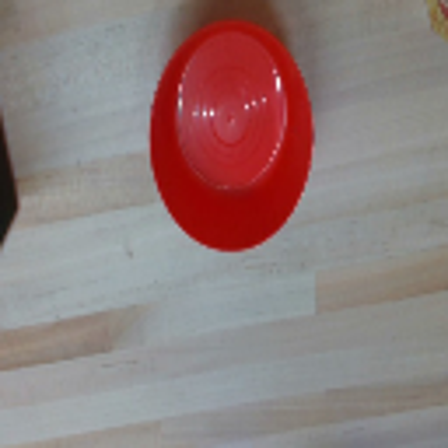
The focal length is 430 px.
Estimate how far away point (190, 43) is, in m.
0.298
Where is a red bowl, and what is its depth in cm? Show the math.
Pixel: (232, 134)
Endpoints: (152, 136), (313, 136)
Size in the image = 313 − 152 = 161 px
True size ≈ 11.9 cm
Distance from the camera = focal length × true size ÷ size in the image = 430 × 11.9 ÷ 161 = 31.8 cm
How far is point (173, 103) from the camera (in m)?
0.328
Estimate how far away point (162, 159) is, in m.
0.324
